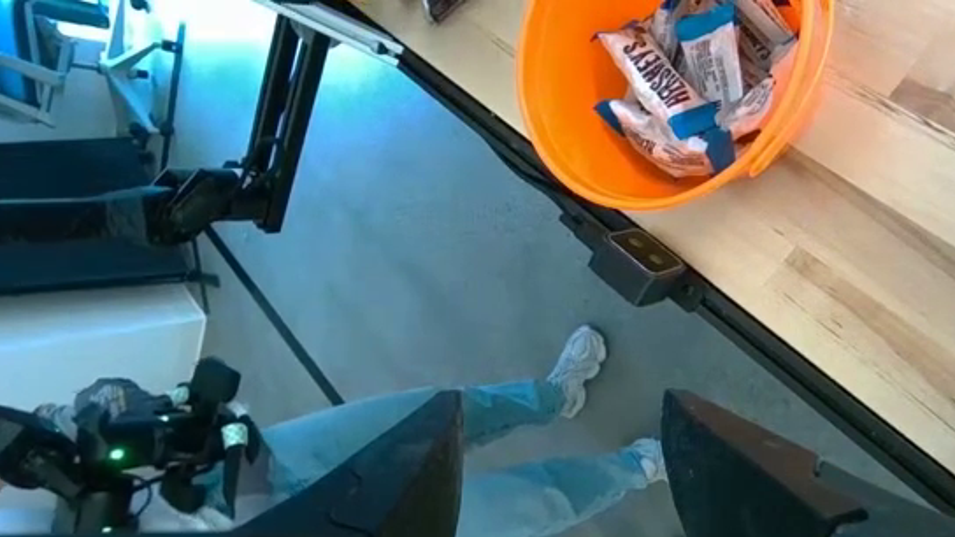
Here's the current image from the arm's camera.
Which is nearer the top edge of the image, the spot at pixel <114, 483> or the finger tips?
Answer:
the finger tips
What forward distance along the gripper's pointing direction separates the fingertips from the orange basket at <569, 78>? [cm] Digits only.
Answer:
26.2
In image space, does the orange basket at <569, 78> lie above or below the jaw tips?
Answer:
above
